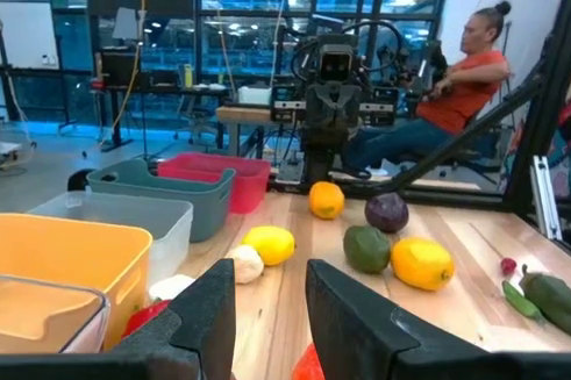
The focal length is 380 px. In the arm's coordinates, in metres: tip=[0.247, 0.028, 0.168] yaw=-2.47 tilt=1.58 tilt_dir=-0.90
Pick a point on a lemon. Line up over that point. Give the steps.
Lemon: at (270, 238)
Where the gripper would land: below the picture
Offset right in the picture: about 0.037 m
Offset up in the picture: about 0.334 m
Picture right, in the arm's axes = (cos(yaw), sin(yaw)) = (cos(-2.47), sin(-2.47)) = (-0.783, -0.622)
Picture up, in the arm's axes = (-sin(yaw), cos(yaw)) = (0.622, -0.783)
Move = offset right * picture right + offset up * picture up = 0.037 * (-0.783, -0.622) + 0.334 * (0.622, -0.783) = (0.179, -0.285) m
New position = tip + move = (0.247, 0.028) + (0.179, -0.285) = (0.426, -0.257) m
Distance to move = sqrt(0.179^2 + (-0.285)^2) = 0.337 m
Lined up to begin with (within 0.02 m)? 0.337 >= 0.02, so no
